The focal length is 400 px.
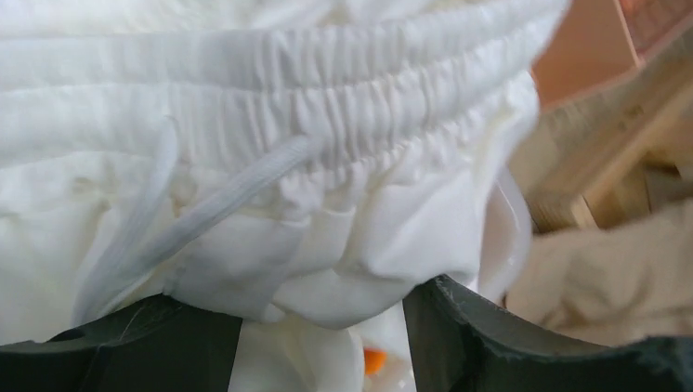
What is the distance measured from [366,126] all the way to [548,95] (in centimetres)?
28.9

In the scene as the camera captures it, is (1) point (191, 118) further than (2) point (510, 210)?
No

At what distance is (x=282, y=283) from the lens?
0.103m

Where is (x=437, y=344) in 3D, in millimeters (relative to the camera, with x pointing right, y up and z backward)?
(21, -35, -94)

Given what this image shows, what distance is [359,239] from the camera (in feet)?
0.329

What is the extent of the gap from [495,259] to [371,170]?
0.164 meters

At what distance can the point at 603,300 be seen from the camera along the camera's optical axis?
1.172ft

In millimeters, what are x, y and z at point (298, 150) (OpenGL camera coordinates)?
(-11, 11, -93)

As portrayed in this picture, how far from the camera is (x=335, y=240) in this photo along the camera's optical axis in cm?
9.9

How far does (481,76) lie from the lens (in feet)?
0.364

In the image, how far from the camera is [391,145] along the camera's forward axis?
0.339 ft

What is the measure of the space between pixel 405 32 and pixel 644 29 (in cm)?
32.9

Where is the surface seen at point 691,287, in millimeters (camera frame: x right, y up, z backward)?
(301, -80, -347)

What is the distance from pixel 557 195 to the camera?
344mm

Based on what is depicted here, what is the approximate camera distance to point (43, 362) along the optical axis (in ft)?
0.152

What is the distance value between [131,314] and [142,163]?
3.7cm

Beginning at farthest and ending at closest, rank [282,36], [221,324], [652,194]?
[652,194] > [221,324] > [282,36]

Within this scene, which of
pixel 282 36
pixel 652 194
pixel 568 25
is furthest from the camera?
pixel 652 194

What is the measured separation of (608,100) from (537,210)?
0.141 metres

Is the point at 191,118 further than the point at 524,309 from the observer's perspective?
No

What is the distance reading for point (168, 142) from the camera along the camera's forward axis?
0.094m

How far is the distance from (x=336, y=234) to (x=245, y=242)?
0.022 meters
